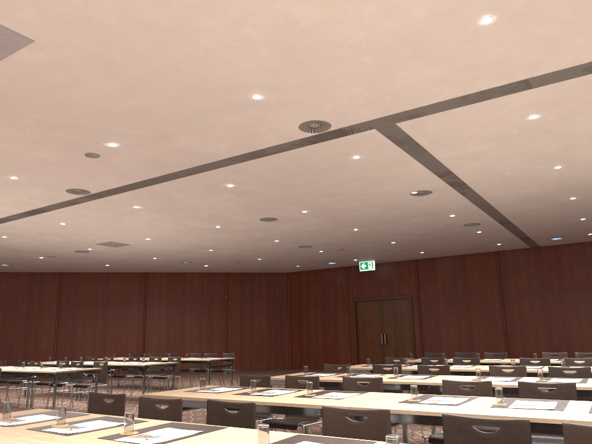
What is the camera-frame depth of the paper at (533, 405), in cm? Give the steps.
Edges: (511, 404), (556, 405)
Physical size across the line of sight ≈ 32.2 cm
Size in the image = sqrt((556 - 511)^2 + (405 - 404)^2) = 45 px
Focal length ≈ 510 px
Depth = focal length * physical size / size in the image = 510 * 32.2 / 45 = 364.9 cm
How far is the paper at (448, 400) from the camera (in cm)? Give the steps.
Edges: (419, 403), (471, 398)
Physical size across the line of sight ≈ 40.6 cm
Size in the image = sqrt((471 - 419)^2 + (403 - 398)^2) = 52 px
Depth = focal length * physical size / size in the image = 510 * 40.6 / 52 = 398.2 cm
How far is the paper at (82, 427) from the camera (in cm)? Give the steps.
Edges: (42, 431), (122, 423)
Physical size across the line of sight ≈ 50.4 cm
Size in the image = sqrt((122 - 42)^2 + (431 - 423)^2) = 80 px
Depth = focal length * physical size / size in the image = 510 * 50.4 / 80 = 321.3 cm
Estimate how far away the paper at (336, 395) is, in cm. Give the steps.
Edges: (314, 395), (357, 395)
Physical size across the line of sight ≈ 37.6 cm
Size in the image = 357 - 314 = 43 px
Depth = focal length * physical size / size in the image = 510 * 37.6 / 43 = 446.0 cm
